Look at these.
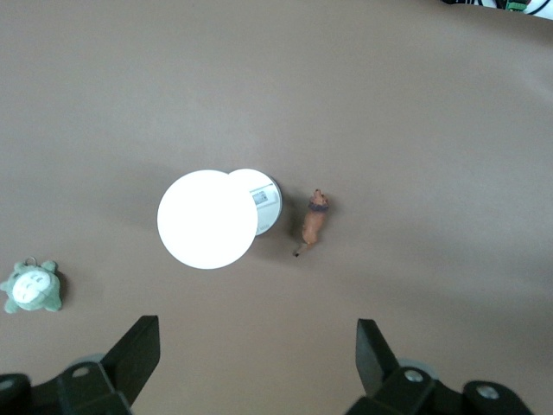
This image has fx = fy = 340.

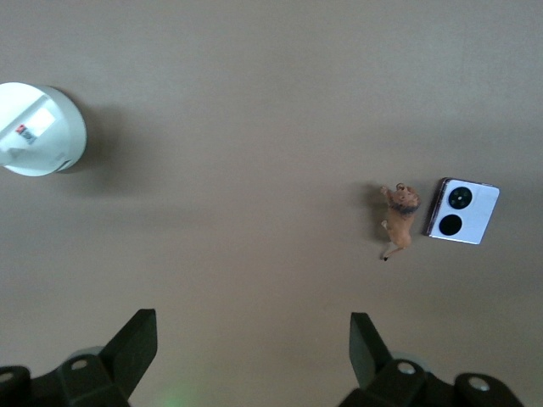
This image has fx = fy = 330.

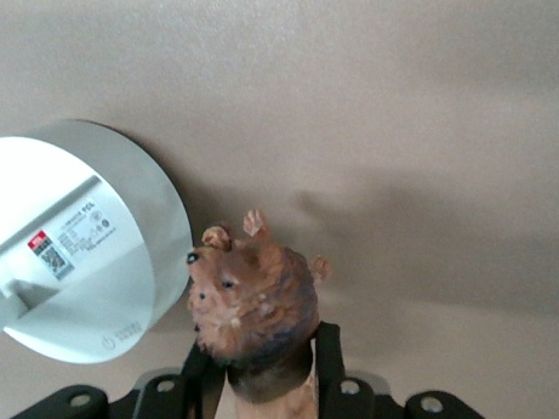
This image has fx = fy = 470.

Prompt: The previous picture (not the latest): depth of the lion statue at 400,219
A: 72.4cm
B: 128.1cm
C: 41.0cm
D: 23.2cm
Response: C

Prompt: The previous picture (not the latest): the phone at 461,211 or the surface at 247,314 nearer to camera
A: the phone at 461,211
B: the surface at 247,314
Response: A

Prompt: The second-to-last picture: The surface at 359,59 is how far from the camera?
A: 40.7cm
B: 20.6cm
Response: A

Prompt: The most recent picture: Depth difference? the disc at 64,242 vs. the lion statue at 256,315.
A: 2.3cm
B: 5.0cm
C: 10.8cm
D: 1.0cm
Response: C

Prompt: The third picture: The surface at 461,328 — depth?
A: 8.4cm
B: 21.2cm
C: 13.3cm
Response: B

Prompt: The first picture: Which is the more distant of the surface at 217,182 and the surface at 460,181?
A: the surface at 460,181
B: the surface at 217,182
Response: A

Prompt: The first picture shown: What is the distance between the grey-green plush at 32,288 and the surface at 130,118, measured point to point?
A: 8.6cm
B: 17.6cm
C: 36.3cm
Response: C

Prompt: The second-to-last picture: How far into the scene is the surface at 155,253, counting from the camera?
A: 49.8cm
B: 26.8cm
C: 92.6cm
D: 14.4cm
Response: A

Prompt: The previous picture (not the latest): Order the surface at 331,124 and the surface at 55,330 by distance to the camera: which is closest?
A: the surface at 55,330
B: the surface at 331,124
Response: B

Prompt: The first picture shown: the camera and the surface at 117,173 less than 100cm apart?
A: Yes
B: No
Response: A

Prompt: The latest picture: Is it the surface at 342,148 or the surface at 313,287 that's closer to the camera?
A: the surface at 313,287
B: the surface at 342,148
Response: A

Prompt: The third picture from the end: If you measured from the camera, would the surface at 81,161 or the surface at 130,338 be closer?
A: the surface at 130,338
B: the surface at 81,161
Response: A

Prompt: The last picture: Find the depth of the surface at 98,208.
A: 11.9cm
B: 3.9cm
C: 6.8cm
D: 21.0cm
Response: D

